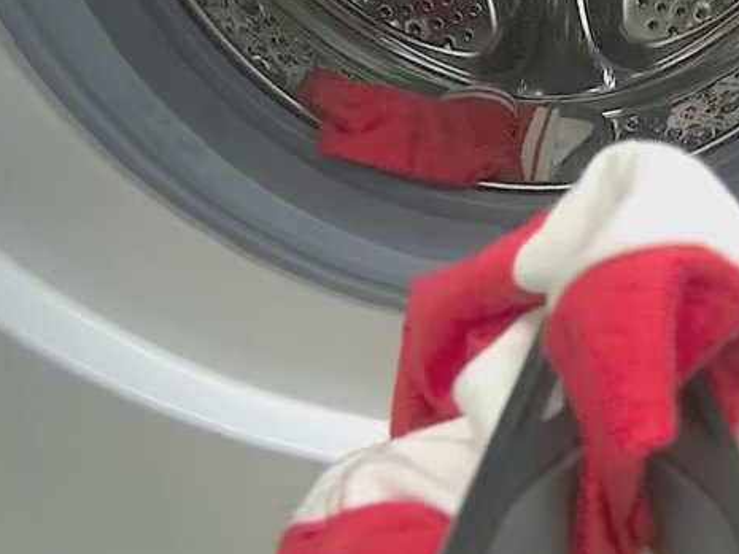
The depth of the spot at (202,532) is 387 millimetres.
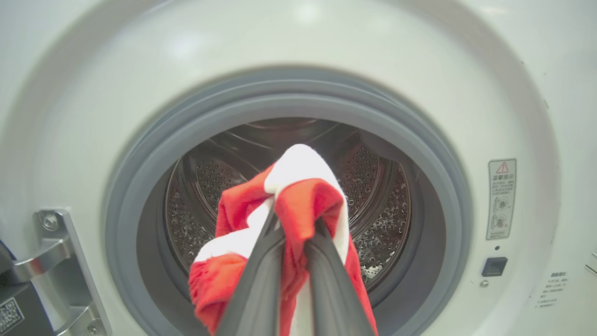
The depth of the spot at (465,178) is 175 millimetres.
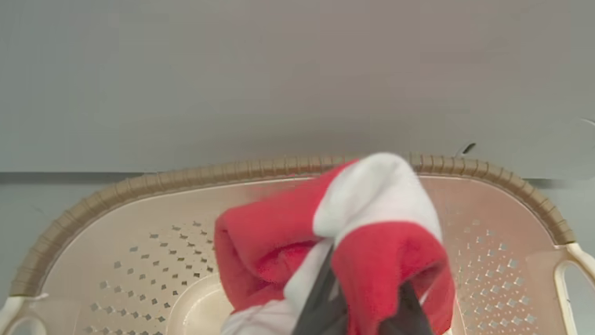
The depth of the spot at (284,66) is 194 millimetres.
